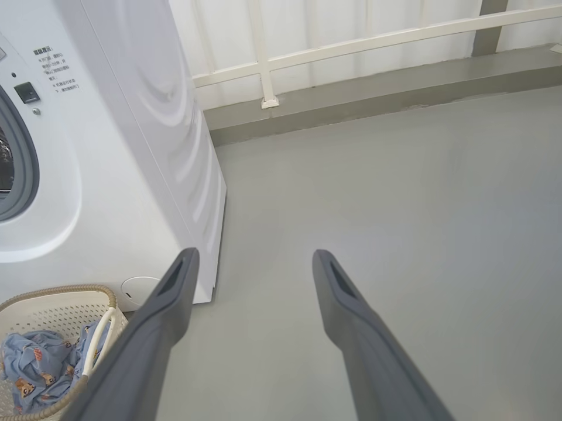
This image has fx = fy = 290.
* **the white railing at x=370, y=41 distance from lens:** 1.115 metres.
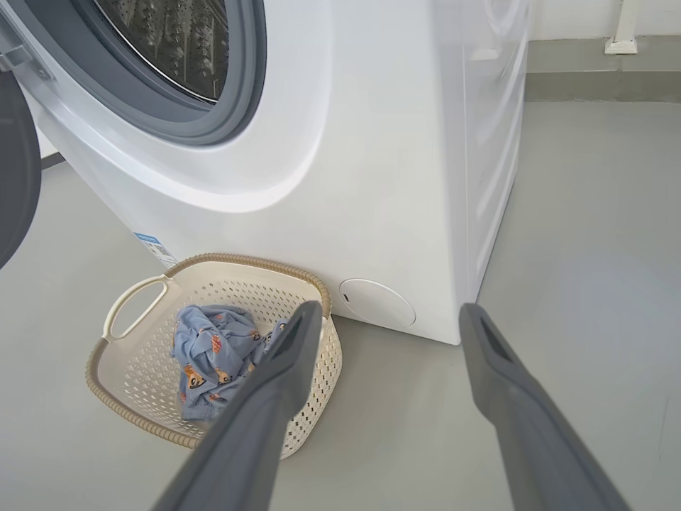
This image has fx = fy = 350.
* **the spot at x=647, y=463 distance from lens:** 0.315 metres.
